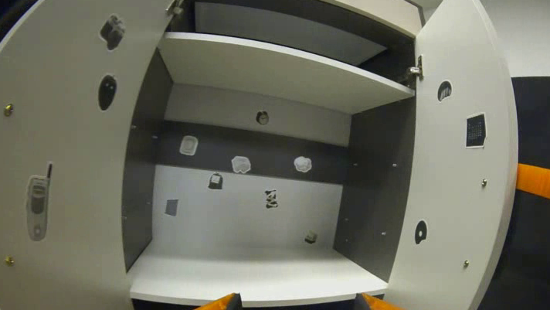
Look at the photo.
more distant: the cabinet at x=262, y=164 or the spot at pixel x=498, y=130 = the cabinet at x=262, y=164
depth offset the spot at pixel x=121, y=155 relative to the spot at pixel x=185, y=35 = -7.5 centimeters
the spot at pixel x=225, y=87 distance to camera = 57.9 centimeters
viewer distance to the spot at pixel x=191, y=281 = 32.7 centimeters
